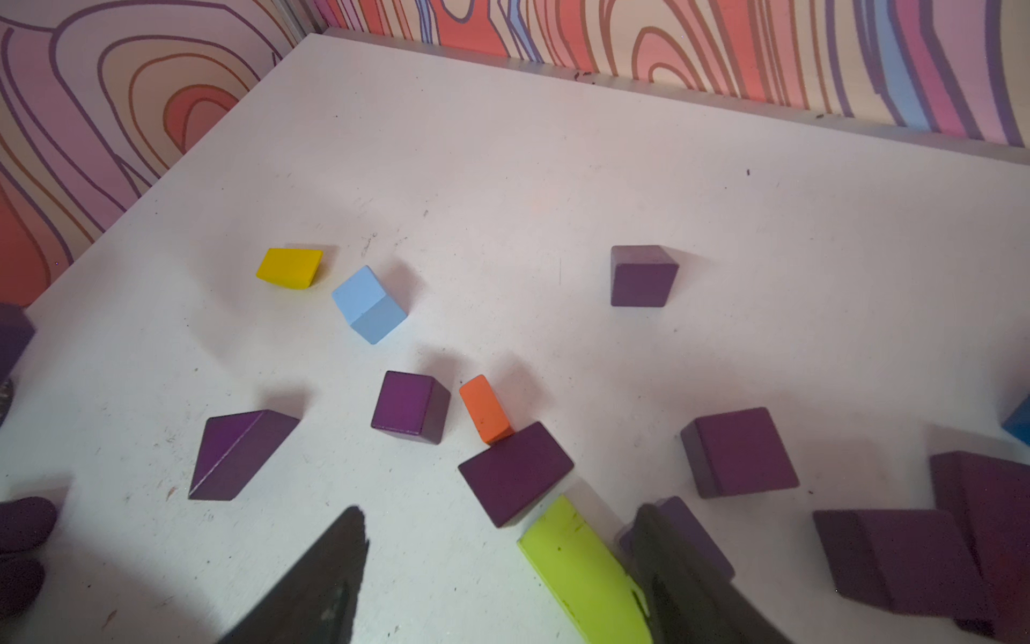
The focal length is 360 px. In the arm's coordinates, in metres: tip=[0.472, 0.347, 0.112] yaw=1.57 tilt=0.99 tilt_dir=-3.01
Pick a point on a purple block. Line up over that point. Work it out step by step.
Purple block: pixel (515, 473)
Going straight down, the gripper lands at: (535, 533)
Gap right in the picture ≈ -0.006 m
Gap up in the picture ≈ 0.023 m
Picture right, in the arm's axes = (cos(yaw), sin(yaw)) = (cos(1.57), sin(1.57)) = (0.001, 1.000)
Picture up, in the arm's axes = (-sin(yaw), cos(yaw)) = (-1.000, 0.001)
Move = gap right · picture right + gap up · picture up = -0.006 · (0.001, 1.000) + 0.023 · (-1.000, 0.001) = (-0.023, -0.006) m
New position = tip + move = (0.472, 0.347) + (-0.023, -0.006) = (0.449, 0.341) m
Distance to move = √((-0.023)² + (-0.006)²) = 0.024 m
Lined up to begin with (within 0.02 m)? 0.024 ≥ 0.02, so no
